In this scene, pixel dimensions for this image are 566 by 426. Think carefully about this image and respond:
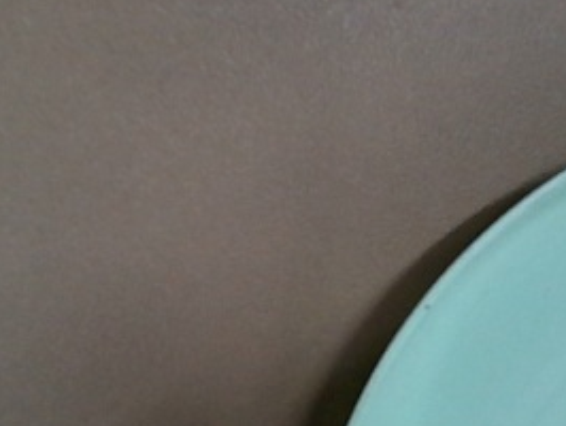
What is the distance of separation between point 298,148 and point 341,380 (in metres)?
0.044

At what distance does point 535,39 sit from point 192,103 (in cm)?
6.4

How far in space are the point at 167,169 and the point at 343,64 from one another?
0.118ft

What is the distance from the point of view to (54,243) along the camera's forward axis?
14.6 centimetres

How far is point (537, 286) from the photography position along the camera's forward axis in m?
0.154

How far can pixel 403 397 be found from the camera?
0.492 feet

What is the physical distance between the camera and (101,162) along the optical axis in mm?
146

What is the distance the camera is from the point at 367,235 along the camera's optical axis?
15.3cm

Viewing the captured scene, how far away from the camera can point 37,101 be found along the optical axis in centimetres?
14.5

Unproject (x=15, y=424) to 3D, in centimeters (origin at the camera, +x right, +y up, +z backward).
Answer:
(-4.7, -3.7, -14.7)

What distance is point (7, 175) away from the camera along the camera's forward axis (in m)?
0.145

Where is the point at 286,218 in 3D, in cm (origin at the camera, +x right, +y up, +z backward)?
(0.1, -0.1, -15.1)

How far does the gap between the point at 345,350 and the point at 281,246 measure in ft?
0.076

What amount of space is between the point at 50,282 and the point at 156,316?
19mm

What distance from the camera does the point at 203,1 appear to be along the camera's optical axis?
0.147 metres

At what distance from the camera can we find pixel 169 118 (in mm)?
147

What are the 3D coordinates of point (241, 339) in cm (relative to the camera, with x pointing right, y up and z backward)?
(-0.7, -2.3, -15.1)
